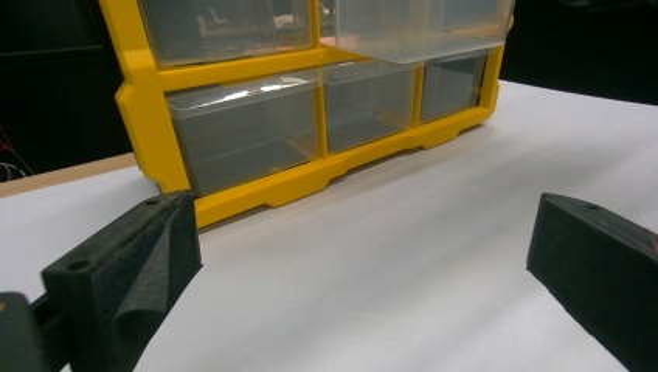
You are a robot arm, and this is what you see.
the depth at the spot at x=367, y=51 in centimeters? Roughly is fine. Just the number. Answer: 24
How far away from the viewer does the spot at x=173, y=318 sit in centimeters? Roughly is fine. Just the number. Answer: 19
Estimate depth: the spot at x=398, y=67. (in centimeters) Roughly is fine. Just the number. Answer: 31
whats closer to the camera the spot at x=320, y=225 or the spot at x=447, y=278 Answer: spot at x=447, y=278
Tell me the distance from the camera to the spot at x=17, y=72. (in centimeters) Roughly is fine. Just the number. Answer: 80
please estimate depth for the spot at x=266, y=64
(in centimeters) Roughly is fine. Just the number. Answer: 24
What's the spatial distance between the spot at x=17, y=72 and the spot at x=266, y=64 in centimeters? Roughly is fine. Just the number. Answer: 91
